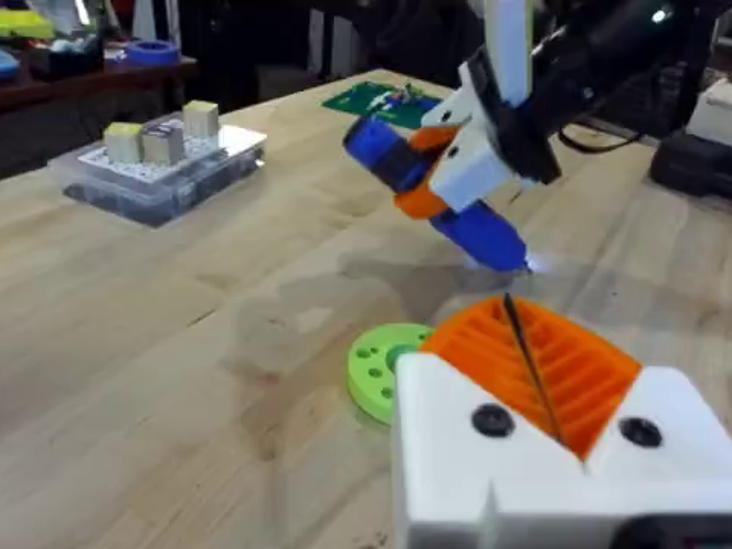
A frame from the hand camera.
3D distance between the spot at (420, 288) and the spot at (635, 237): 28.7 cm.
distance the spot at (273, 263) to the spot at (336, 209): 12.8 cm.
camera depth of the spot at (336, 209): 60.4 cm.
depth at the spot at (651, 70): 35.1 cm.
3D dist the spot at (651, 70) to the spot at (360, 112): 58.1 cm.
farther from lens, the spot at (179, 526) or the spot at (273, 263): The spot at (273, 263).
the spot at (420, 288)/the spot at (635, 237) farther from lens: The spot at (635, 237).
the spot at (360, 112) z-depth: 88.5 cm.
